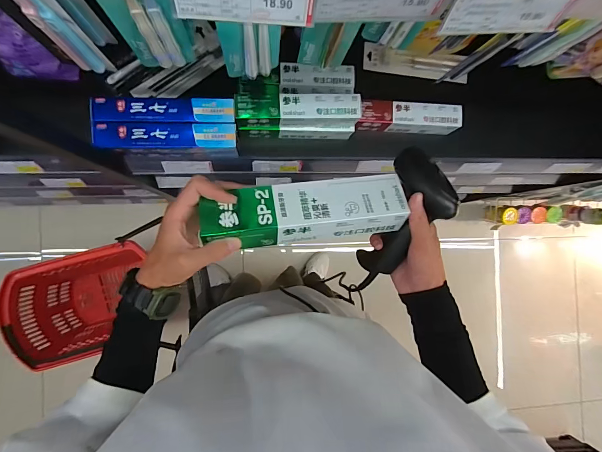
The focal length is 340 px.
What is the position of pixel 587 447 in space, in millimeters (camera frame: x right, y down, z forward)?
(1263, 978, 1500)

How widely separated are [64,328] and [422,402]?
1329 millimetres

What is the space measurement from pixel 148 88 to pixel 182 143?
0.593ft

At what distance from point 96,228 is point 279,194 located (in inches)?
53.97

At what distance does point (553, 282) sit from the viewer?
1.743m

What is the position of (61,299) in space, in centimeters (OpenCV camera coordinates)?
(-87.6, 26.8, 124.4)

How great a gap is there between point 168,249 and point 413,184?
27.9 cm

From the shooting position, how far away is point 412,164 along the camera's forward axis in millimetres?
394

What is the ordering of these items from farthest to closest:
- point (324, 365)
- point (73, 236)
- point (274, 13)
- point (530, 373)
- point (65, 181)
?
point (530, 373) → point (73, 236) → point (65, 181) → point (324, 365) → point (274, 13)

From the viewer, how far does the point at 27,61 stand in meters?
0.581

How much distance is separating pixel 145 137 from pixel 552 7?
54.4cm

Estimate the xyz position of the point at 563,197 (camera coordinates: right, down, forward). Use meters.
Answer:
(0.866, -0.094, 1.122)

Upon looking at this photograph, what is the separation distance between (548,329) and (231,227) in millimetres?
2015

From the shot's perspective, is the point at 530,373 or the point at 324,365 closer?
the point at 324,365

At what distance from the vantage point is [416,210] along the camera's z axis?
0.371 metres

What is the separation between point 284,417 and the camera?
0.904ft

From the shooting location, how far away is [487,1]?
0.245 meters

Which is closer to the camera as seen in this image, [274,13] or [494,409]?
[274,13]

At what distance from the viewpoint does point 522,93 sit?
84.0 centimetres

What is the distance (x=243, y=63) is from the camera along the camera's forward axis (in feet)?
1.408

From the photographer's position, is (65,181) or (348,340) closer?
(348,340)

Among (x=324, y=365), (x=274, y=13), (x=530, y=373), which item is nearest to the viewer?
(x=274, y=13)

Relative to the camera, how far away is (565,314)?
5.397ft
